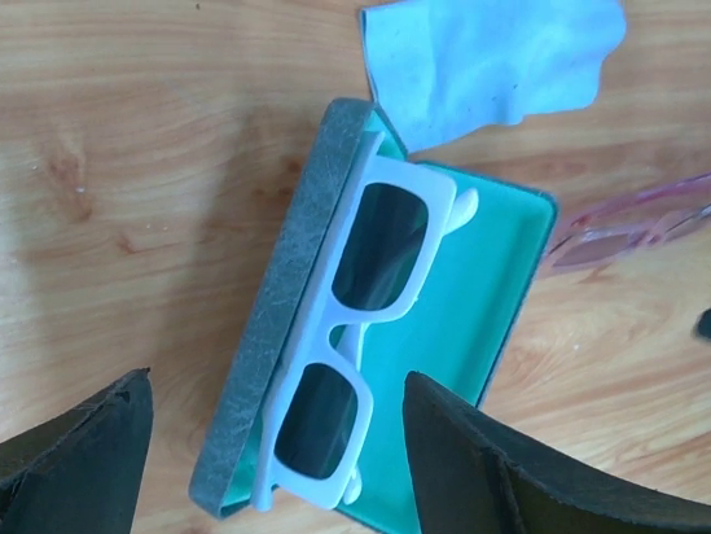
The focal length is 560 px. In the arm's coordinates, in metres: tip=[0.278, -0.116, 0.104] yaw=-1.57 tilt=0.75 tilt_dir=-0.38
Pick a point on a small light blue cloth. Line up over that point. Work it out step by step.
Small light blue cloth: pixel (478, 64)
Going straight down, the gripper lands at: (198, 310)
Gap right in the picture ≈ 0.123 m
Gap up in the picture ≈ 0.109 m
Picture right, in the arm's axes = (cos(yaw), sin(yaw)) = (cos(-1.57), sin(-1.57)) = (0.001, -1.000)
Picture up, in the arm's axes = (-sin(yaw), cos(yaw)) = (1.000, 0.001)
Move = gap right * picture right + gap up * picture up = 0.123 * (0.001, -1.000) + 0.109 * (1.000, 0.001) = (0.109, -0.123) m
Target = tip + move = (0.278, -0.116) + (0.109, -0.123) = (0.387, -0.239) m
Distance to move = sqrt(0.109^2 + (-0.123)^2) = 0.164 m
Lined up already (within 0.02 m)? 0.164 >= 0.02, so no
